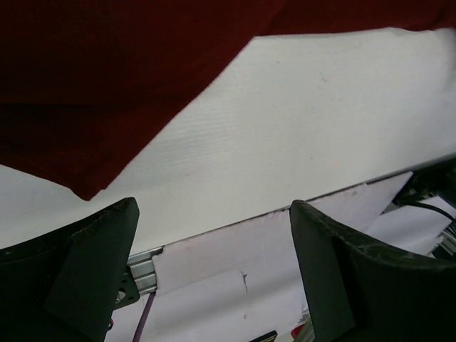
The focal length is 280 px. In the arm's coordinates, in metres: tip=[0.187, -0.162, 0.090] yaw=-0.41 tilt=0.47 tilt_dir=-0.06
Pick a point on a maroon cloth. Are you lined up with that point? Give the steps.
Maroon cloth: pixel (97, 74)
Spot straight below the gripper: (170, 134)
Gap right in the image ≈ -0.036 m
Gap up in the image ≈ 0.053 m
Image right, in the arm's axes = (cos(yaw), sin(yaw)) = (cos(-0.41), sin(-0.41)) = (0.917, -0.399)
Image up, in the arm's axes = (-sin(yaw), cos(yaw)) = (0.399, 0.917)
Move = gap right · image right + gap up · image up = -0.036 · (0.917, -0.399) + 0.053 · (0.399, 0.917) = (-0.012, 0.063) m
New position = tip + move = (0.187, -0.162) + (-0.012, 0.063) = (0.175, -0.099) m
Length of the move = √((-0.012)² + 0.063²) = 0.064 m
Lined up (within 0.02 m)? 0.064 ≥ 0.02, so no
